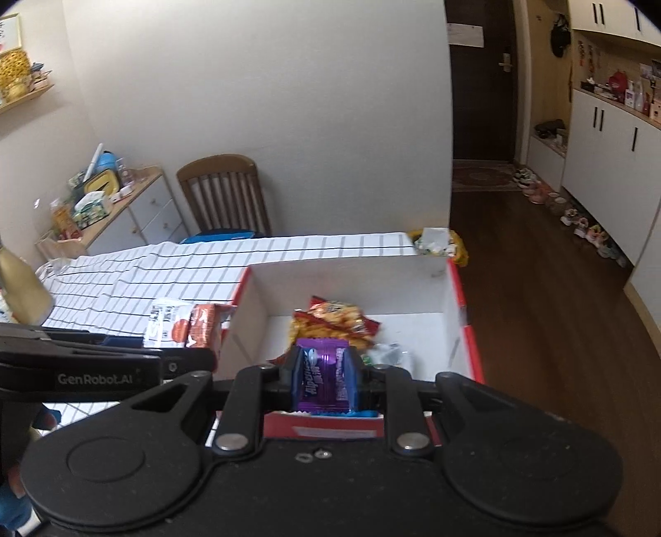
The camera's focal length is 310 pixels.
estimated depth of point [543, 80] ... 1717 mm
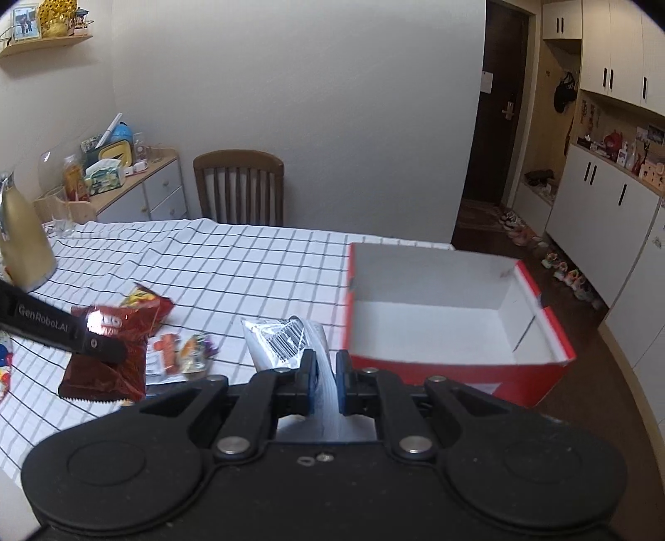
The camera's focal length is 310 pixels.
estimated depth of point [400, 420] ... 66 mm
